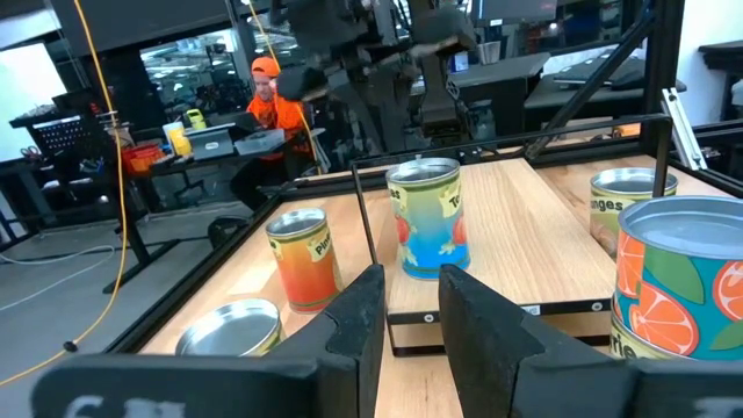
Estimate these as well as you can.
To fit around the can located at (424, 184), the fingers should spread 2.3 inches.
The physical length of the can located at (424, 184) comes to roughly 4.4 inches.
The distance between the lens and the grey lid located at (690, 225) is 7.0 inches.
